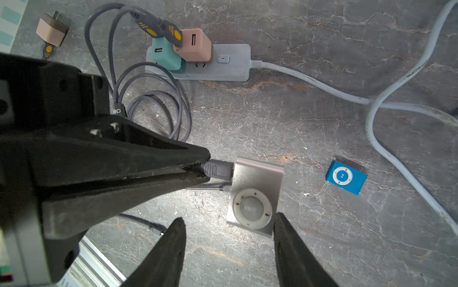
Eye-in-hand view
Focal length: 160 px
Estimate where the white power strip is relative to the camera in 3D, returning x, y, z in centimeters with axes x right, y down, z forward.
0.7, -10.4, 23.4
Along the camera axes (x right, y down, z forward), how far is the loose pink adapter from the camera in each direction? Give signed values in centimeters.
-36.1, -21.0, 33.2
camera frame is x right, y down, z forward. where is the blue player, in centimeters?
15.8, 4.7, 21.0
